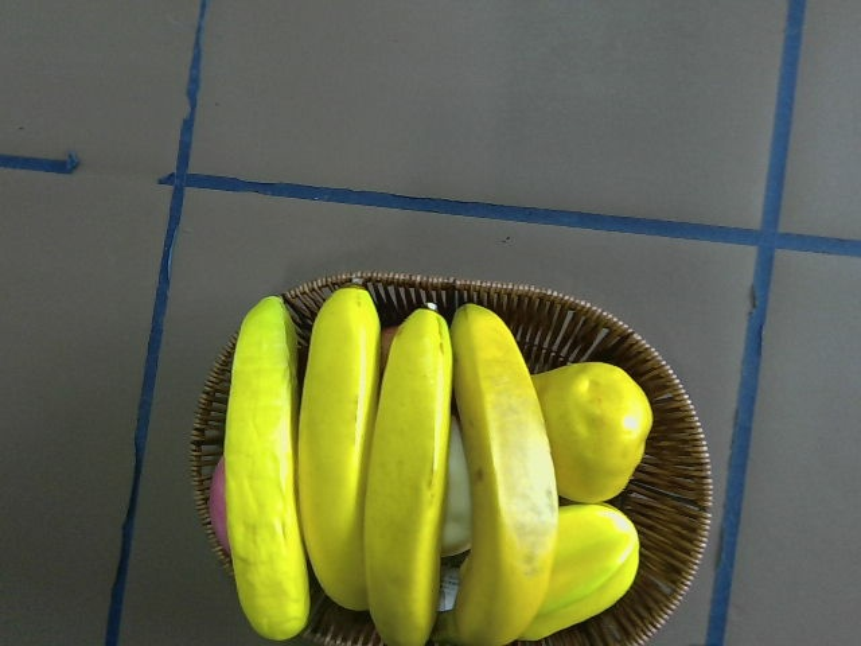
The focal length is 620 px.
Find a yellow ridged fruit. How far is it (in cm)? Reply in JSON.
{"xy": [267, 552], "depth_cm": 30.9}
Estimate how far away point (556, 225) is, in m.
0.41
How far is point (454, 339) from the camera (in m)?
0.35
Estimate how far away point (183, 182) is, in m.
0.45
